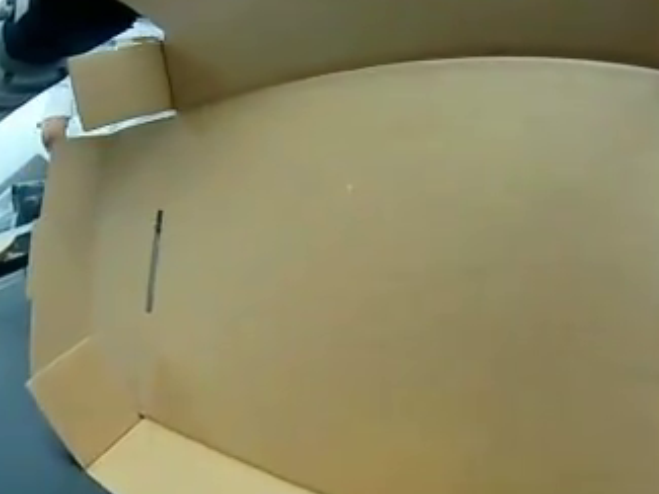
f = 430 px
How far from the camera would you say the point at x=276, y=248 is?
13.7 cm
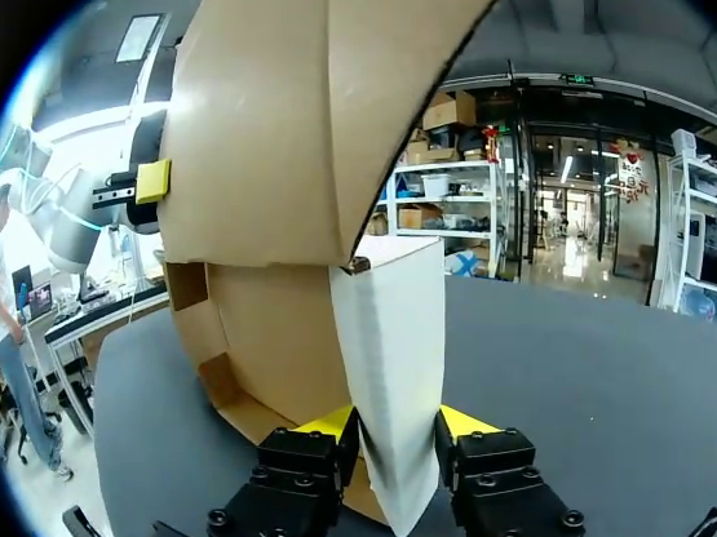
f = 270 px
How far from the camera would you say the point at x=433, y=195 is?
272.3 cm
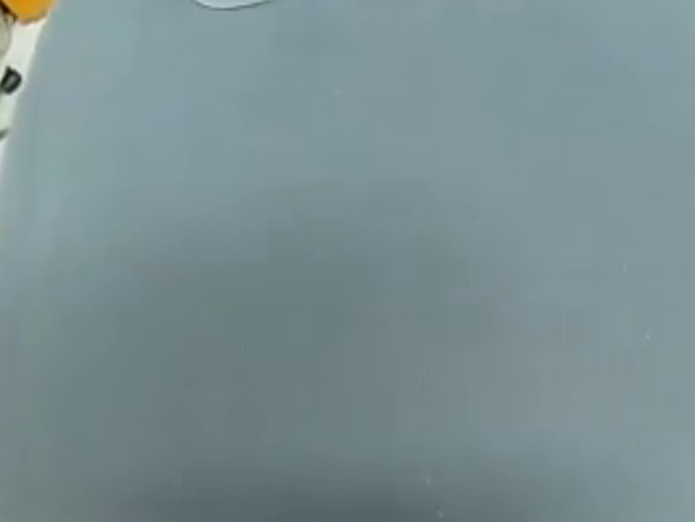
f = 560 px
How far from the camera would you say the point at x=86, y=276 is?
19.3 cm
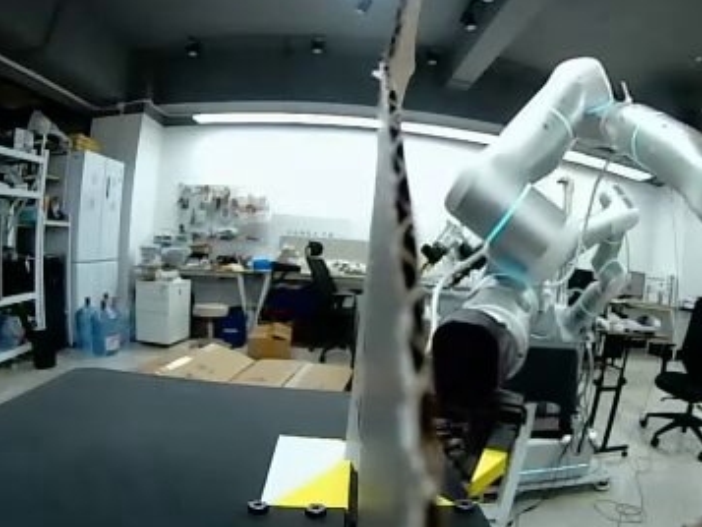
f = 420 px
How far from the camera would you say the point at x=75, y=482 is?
31.9 cm
